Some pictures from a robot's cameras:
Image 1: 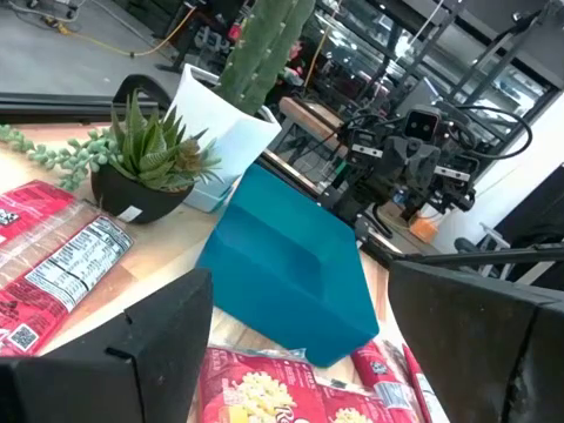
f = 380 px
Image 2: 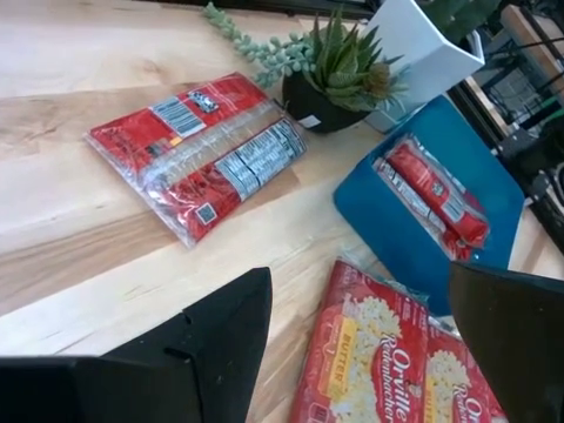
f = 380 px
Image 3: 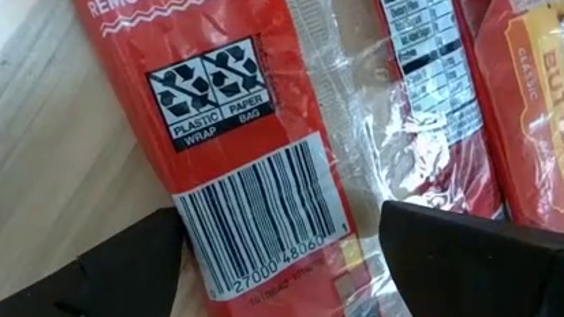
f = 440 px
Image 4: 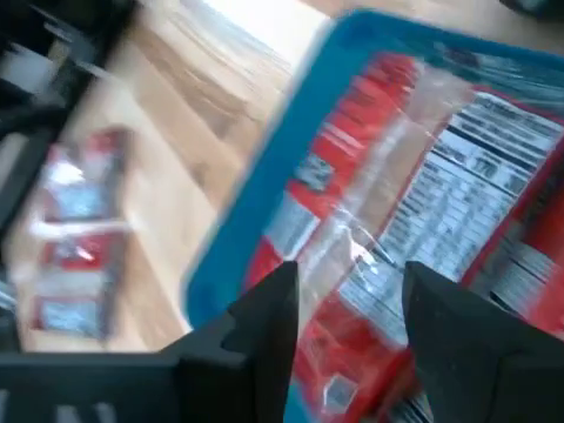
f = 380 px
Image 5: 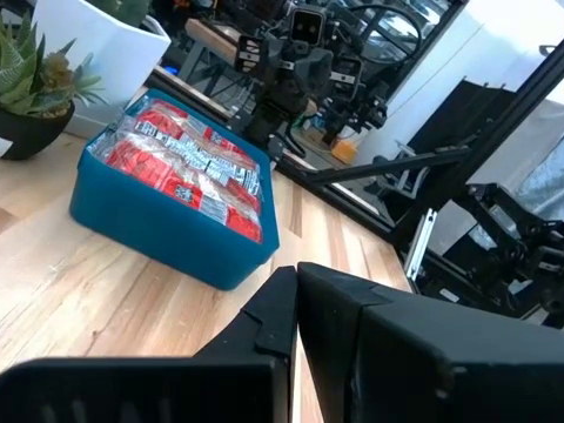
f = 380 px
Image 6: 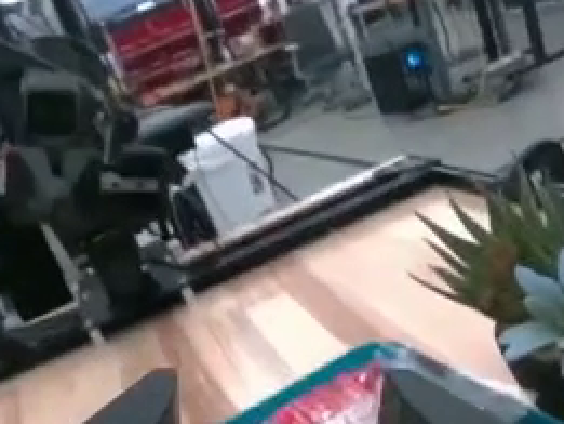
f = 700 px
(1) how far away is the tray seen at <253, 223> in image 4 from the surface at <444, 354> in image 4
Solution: My estimate is 18 centimeters.
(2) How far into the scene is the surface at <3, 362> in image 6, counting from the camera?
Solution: It's 77 centimeters away.
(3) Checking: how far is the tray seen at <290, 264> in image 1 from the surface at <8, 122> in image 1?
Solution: I'd say 36 centimeters.
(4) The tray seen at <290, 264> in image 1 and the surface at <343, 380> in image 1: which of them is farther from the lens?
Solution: I'd go with the tray seen at <290, 264> in image 1.
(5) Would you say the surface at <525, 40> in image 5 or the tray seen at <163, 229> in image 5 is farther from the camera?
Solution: The surface at <525, 40> in image 5 is the farther one.
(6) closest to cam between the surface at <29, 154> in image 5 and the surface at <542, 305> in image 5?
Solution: The surface at <29, 154> in image 5 is in front.
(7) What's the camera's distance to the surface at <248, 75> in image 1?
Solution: Its depth is about 45 centimeters.
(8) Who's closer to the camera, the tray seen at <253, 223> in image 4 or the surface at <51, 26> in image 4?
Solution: The tray seen at <253, 223> in image 4 is the nearer one.
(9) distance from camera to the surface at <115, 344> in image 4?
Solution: Roughly 40 centimeters.
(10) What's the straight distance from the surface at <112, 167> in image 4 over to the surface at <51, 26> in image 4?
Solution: I get 22 centimeters.
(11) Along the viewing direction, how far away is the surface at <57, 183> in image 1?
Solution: I'd say 35 centimeters.
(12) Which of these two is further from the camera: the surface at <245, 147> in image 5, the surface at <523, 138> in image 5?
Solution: The surface at <523, 138> in image 5 is further.
